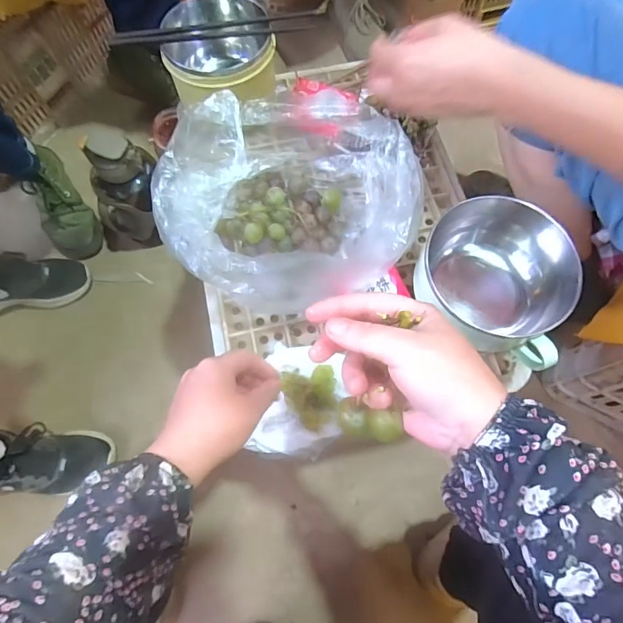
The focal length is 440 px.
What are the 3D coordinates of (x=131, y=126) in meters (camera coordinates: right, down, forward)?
(-0.448, -0.460, 1.084)

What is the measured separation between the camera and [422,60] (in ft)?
1.130

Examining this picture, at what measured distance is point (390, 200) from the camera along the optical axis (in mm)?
484

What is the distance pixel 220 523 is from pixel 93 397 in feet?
1.007

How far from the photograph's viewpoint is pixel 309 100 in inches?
22.79

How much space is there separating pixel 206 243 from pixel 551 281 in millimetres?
361

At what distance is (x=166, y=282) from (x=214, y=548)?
1.575 feet

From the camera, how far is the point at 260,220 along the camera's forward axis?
51.5cm

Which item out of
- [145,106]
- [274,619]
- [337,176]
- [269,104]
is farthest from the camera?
[145,106]

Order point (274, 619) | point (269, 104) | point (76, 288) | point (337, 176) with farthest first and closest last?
point (76, 288)
point (274, 619)
point (337, 176)
point (269, 104)

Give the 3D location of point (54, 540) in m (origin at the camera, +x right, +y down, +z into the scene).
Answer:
(-0.145, 0.129, 0.245)

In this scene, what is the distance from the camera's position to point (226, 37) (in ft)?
1.801

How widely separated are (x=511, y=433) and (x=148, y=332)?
72.3cm

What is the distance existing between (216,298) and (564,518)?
0.405 meters

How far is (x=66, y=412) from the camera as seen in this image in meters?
0.738

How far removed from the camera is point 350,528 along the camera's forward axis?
68.8 centimetres

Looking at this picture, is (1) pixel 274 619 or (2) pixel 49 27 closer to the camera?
(1) pixel 274 619

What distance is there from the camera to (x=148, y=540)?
26.4cm

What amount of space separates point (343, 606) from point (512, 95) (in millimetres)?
688

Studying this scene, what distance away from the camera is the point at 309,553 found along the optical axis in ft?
2.226

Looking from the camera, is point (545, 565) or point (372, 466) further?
point (372, 466)

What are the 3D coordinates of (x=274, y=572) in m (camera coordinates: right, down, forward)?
(-0.057, 0.404, 0.675)

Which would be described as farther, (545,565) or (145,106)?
(145,106)
